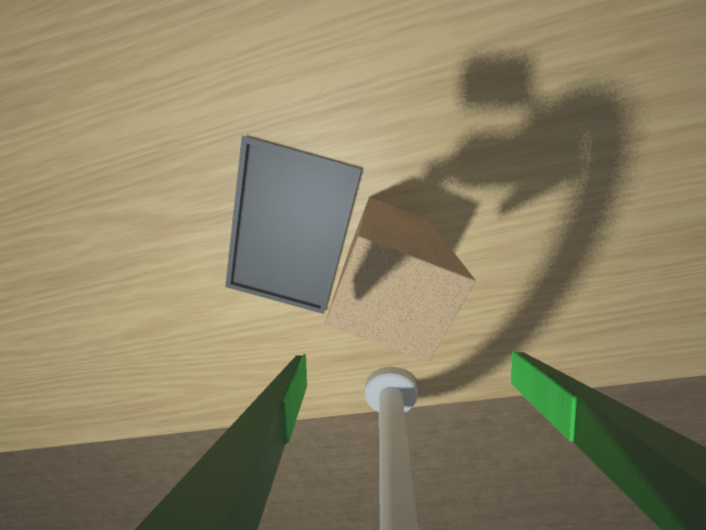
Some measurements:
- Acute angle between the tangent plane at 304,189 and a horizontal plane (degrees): 0
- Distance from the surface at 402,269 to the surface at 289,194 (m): 0.257
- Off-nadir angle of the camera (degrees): 21
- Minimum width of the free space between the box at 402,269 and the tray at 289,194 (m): 0.012
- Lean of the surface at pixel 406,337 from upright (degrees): 90
